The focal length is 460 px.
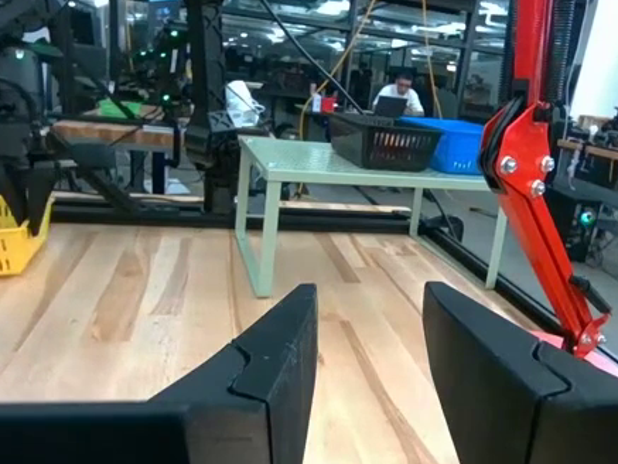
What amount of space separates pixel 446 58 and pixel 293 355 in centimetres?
515.8

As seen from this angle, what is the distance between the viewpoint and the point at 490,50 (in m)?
4.824

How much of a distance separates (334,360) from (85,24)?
3.442 metres

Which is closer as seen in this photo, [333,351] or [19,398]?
[19,398]

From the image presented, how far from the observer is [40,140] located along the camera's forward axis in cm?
51.4

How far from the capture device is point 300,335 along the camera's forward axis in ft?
0.262

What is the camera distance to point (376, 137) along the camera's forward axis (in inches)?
21.48

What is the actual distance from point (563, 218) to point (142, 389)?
3512 mm

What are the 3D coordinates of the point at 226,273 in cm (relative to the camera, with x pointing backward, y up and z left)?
(-59.6, -5.3, 10.3)

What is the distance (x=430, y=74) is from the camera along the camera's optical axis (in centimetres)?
453.7

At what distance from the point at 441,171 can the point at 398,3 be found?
4.383 m

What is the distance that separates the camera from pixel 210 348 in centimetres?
43.6

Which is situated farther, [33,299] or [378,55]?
[378,55]

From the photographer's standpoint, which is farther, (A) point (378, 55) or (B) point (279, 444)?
(A) point (378, 55)

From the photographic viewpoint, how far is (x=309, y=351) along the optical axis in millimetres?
87

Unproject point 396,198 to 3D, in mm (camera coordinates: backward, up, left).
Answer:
(-916, 66, -176)

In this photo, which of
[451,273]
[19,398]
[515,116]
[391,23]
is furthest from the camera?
[391,23]

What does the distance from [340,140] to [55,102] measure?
5.832 ft

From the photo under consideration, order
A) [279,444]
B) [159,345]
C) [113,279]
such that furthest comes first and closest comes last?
[113,279]
[159,345]
[279,444]

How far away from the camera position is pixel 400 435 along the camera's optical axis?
1.147 ft

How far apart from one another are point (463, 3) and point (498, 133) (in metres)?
5.121

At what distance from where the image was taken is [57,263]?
578 millimetres

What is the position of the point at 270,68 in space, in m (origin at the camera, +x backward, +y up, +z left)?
(-3.903, 1.367, 0.312)
